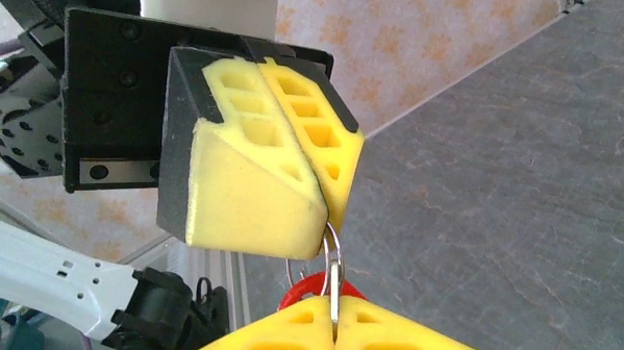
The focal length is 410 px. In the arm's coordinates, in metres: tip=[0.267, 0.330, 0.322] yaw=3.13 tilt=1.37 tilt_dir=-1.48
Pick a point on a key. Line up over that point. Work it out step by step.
Key: at (333, 282)
Going straight down, the gripper lands at: (339, 317)
Error right in the image: about 0.003 m
Error up in the image: about 0.003 m
Image right, in the arm's axes = (cos(yaw), sin(yaw)) = (cos(3.13), sin(3.13)) = (-1.000, 0.012)
Image up, in the arm's axes = (-sin(yaw), cos(yaw)) = (-0.012, -1.000)
Move = error right * image right + error up * image up = 0.003 * (-1.000, 0.012) + 0.003 * (-0.012, -1.000) = (-0.003, -0.003) m
Goal = tip + move = (0.267, 0.330) + (-0.003, -0.003) = (0.264, 0.327) m
Distance to move = sqrt((-0.003)^2 + (-0.003)^2) = 0.004 m
Lined up before moving (within 0.02 m)? 0.004 < 0.02, so yes
